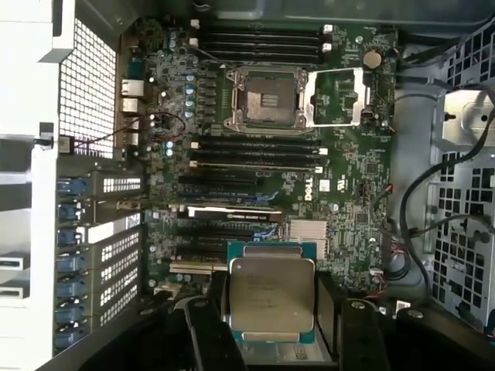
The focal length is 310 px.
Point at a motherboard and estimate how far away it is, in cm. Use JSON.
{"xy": [265, 147], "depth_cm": 35.4}
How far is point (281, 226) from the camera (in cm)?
35.9
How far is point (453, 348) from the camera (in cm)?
8.9
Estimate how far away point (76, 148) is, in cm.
25.0
